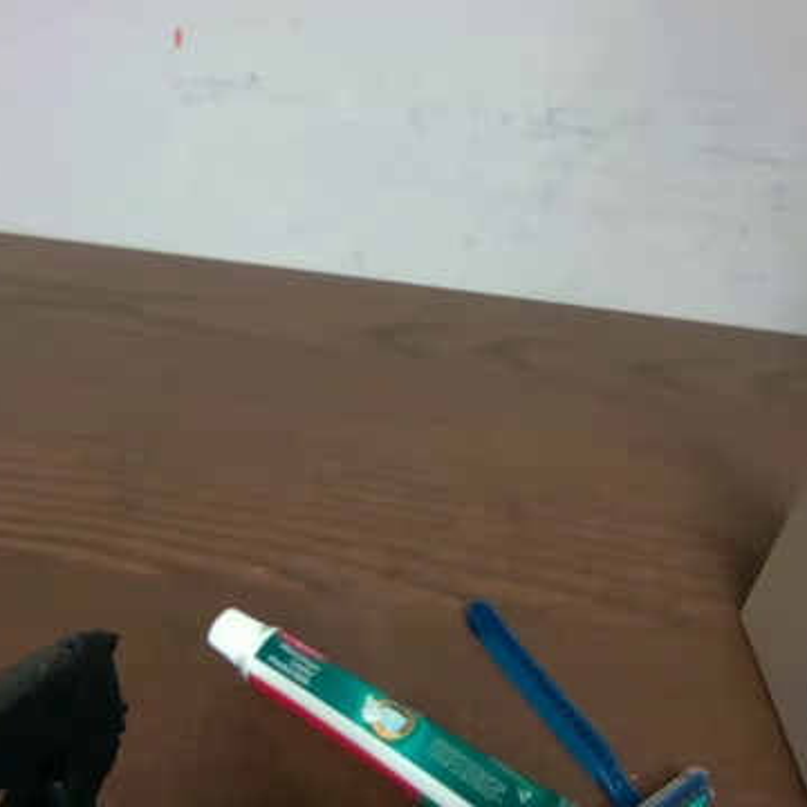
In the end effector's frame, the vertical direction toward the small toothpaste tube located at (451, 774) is down.
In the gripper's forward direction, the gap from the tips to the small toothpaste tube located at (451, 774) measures 9.3 cm.
